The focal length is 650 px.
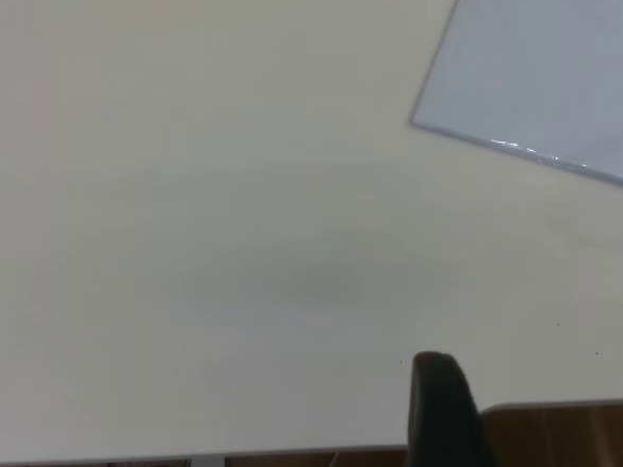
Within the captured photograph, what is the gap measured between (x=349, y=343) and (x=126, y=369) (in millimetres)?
162

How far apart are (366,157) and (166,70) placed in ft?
0.654

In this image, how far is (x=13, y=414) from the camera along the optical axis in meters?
0.455

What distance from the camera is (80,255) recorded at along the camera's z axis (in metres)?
0.509

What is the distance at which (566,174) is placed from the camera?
0.536 meters

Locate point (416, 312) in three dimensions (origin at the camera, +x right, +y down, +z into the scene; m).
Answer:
(0.079, 0.059, 0.485)

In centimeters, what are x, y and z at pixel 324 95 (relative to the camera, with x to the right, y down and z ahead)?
(1.1, -12.2, 57.7)

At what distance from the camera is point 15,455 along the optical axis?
44.2cm

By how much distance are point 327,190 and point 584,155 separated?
0.213 meters

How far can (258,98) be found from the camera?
577 mm

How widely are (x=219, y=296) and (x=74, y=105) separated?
22.5 cm

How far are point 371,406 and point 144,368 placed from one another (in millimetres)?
164

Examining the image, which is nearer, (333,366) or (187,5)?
(333,366)

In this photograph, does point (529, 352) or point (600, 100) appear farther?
point (600, 100)

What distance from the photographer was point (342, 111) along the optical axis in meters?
0.569

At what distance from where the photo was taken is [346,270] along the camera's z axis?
50.1cm

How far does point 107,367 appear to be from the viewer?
1.538 feet

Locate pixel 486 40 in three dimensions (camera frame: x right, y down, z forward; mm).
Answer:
(158, -174, 598)

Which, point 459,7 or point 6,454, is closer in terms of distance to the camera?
point 6,454

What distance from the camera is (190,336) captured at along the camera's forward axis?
1.570 ft

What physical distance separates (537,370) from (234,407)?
0.707 feet
